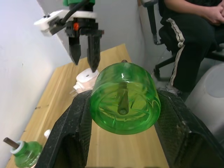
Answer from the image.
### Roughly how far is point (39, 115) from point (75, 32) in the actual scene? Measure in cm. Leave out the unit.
22.7

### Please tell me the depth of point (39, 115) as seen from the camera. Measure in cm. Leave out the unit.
33.8

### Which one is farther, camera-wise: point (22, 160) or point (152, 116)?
point (22, 160)

